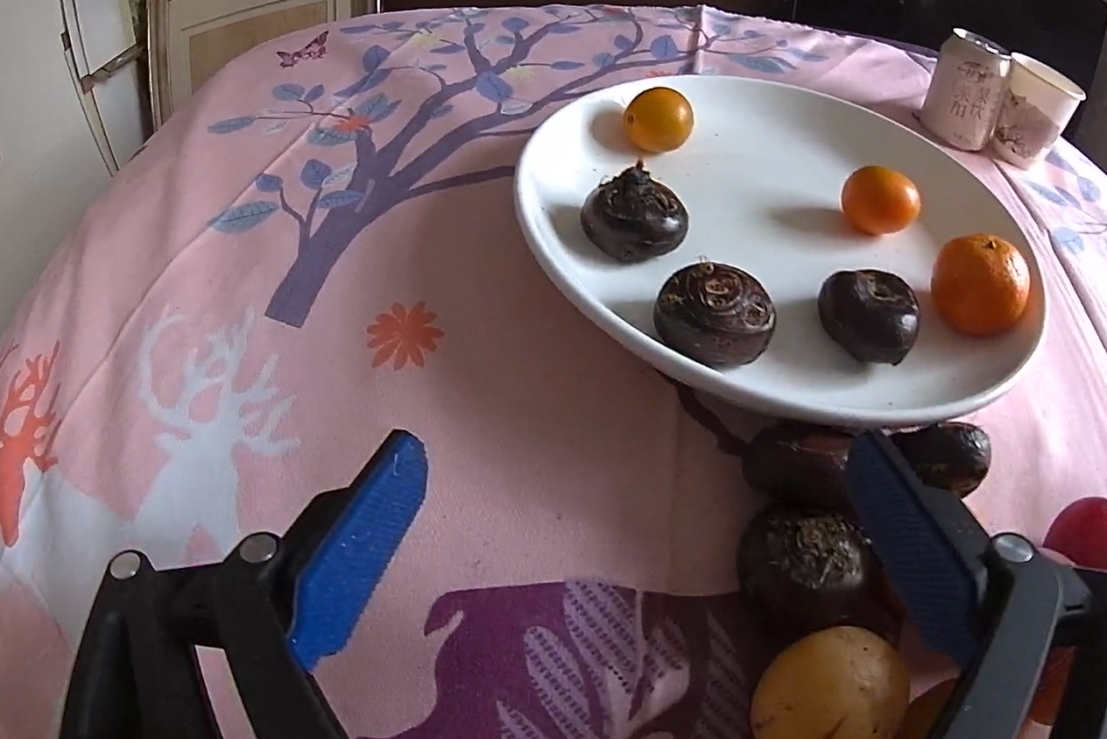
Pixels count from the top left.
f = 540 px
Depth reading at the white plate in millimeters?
300 mm
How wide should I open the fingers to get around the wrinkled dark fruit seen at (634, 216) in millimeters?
39 mm
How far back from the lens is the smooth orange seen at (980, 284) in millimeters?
187 mm
